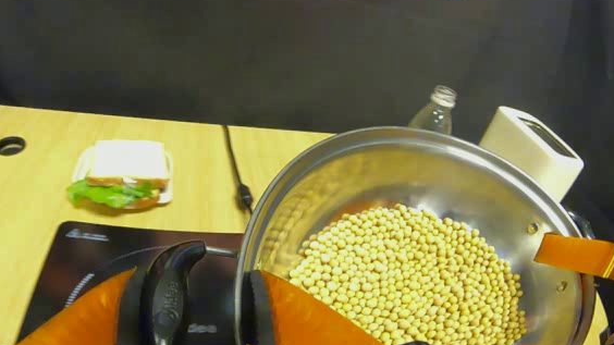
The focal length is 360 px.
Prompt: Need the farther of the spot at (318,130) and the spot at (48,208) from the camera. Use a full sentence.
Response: Of the spot at (318,130) and the spot at (48,208), the camera is farther from the spot at (318,130).

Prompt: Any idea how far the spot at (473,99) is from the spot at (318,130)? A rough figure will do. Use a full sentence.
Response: The estimated distance from the spot at (318,130) to the spot at (473,99) is 493 mm.

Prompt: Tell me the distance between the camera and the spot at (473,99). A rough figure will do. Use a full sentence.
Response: The depth of the spot at (473,99) is 927 mm.

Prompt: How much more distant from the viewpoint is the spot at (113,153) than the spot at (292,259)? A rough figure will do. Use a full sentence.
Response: The distance from the camera to the spot at (113,153) exceeds that to the spot at (292,259) by 204 mm.

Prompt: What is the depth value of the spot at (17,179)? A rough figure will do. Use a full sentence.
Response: In this image, the depth of the spot at (17,179) is roughly 366 mm.

